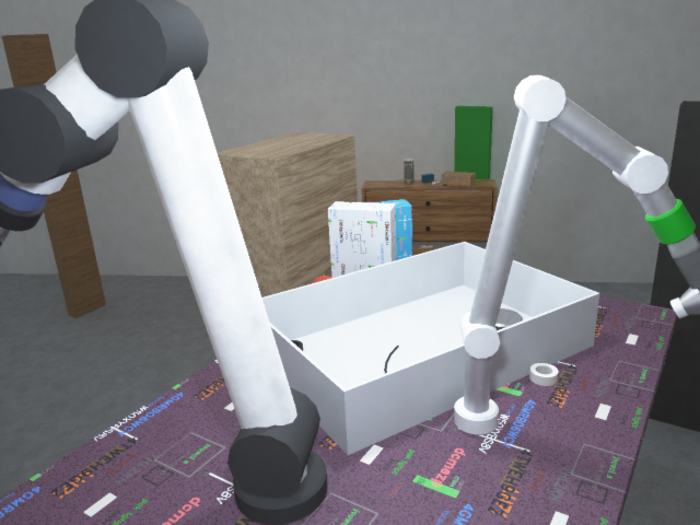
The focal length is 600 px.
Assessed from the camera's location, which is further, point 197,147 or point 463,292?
point 463,292

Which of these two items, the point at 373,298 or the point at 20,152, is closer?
the point at 20,152

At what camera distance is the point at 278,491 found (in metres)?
0.82

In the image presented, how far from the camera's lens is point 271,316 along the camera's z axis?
4.189 ft

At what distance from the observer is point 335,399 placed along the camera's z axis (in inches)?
37.52

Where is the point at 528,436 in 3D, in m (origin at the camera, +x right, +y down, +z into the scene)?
(0.293, 0.286, 0.983)

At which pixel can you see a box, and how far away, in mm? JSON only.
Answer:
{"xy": [361, 235], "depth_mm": 1475}

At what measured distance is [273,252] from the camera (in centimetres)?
295.5

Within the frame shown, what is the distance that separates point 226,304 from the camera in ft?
2.44

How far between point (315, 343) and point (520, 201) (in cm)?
60.7

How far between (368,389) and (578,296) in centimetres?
55.4

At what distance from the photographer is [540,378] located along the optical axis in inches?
43.90

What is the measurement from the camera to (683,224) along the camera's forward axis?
2.810 feet

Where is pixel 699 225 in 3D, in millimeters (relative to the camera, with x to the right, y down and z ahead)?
(1224, -128, 2098)

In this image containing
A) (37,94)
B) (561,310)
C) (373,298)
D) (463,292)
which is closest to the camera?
(37,94)

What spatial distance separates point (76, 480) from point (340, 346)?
1.845 feet

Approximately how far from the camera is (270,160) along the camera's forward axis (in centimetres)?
277.1

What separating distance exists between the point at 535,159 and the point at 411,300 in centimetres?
69.1
